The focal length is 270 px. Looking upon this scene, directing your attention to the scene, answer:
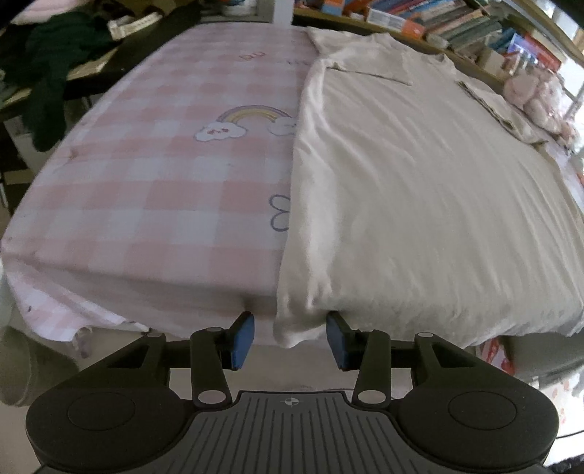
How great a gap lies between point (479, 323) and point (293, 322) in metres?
0.129

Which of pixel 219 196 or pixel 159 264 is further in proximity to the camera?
pixel 219 196

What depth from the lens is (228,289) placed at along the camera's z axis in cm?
13.9

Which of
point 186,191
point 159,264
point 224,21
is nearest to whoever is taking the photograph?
point 159,264

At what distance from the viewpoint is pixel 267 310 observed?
148 mm

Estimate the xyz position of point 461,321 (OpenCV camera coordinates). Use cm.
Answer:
(11.0, 4.5, 15.0)

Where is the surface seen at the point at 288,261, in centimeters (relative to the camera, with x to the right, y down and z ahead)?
(-0.3, 0.5, 14.3)

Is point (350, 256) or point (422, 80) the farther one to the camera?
point (422, 80)

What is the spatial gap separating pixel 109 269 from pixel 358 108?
26.0 centimetres

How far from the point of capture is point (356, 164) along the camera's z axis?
7.61 inches

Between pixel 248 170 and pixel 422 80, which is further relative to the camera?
pixel 422 80

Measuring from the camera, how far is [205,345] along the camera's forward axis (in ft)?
0.287

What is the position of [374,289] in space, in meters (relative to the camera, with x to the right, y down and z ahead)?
(0.044, 0.020, 0.143)

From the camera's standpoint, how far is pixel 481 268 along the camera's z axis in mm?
162

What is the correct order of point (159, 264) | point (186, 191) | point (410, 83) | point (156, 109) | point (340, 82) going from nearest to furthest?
point (159, 264), point (186, 191), point (156, 109), point (340, 82), point (410, 83)

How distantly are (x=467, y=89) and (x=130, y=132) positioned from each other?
1.839 feet

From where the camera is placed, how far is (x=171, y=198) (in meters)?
0.162

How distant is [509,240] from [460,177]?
73 millimetres

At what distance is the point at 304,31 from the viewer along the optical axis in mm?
413

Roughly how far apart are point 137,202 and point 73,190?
0.067 meters

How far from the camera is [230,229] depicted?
6.10 inches

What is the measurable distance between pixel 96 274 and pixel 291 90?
0.807ft

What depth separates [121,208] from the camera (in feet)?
0.503
